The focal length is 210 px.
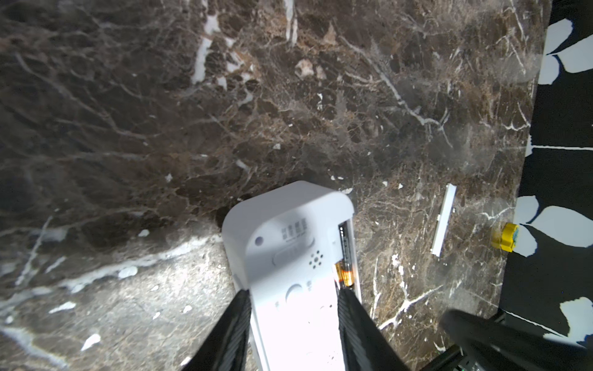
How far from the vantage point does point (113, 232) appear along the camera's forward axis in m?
0.108

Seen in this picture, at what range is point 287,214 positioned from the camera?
0.354ft

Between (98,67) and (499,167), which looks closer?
(98,67)

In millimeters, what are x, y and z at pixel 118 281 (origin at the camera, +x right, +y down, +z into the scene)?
(-93, 51, 112)

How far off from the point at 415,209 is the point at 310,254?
0.202 metres

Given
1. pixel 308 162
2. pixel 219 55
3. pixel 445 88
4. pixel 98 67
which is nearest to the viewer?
pixel 98 67

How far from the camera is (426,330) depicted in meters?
0.310

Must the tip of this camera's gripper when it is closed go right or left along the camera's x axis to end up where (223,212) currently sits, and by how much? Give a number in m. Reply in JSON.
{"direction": "left", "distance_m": 0.044}

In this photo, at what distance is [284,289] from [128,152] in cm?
10.5

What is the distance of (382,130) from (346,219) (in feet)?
0.396

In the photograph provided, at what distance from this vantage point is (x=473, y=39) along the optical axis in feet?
0.940

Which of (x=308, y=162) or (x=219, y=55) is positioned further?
(x=308, y=162)

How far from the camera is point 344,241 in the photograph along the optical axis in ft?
0.439

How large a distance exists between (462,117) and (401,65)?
157mm

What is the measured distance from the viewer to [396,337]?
26.8 cm

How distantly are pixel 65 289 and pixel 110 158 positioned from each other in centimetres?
6.4

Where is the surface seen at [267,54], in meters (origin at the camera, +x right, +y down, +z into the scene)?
(-0.016, -0.079, 0.140)

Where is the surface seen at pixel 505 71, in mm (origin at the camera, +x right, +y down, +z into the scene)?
(371, -175, 358)

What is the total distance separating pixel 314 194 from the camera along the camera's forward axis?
0.124 m

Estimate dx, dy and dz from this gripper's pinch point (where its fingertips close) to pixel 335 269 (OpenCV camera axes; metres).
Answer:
(0.028, 0.002, 0.036)

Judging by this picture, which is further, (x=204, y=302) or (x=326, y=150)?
(x=326, y=150)

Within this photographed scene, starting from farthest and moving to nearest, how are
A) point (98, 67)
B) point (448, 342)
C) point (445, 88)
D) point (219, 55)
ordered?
point (448, 342) → point (445, 88) → point (219, 55) → point (98, 67)

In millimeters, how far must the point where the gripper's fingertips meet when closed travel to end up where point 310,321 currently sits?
41

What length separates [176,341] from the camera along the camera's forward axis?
5.14 inches

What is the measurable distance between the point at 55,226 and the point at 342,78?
0.200 m

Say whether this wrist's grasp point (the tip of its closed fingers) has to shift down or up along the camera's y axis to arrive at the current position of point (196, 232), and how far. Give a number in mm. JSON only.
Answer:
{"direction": "up", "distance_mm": 20}

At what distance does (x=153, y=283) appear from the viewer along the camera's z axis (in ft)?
0.395
